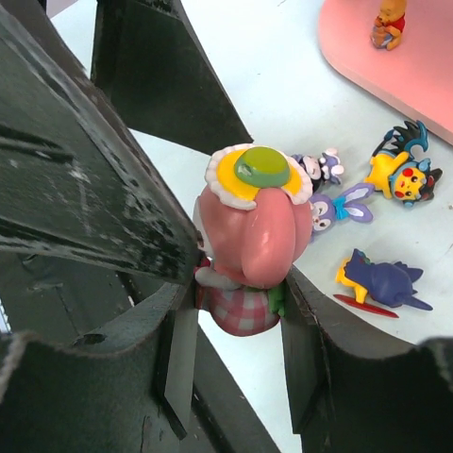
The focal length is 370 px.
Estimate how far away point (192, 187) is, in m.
0.393
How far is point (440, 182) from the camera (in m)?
0.343
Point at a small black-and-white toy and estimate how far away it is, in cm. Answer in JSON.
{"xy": [319, 168], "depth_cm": 34.3}
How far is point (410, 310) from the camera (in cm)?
30.7
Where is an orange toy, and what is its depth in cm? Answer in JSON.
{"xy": [388, 24], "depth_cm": 35.5}
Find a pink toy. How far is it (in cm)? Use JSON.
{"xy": [253, 226], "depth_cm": 10.0}
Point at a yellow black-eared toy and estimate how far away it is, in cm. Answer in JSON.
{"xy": [403, 170], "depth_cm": 31.5}
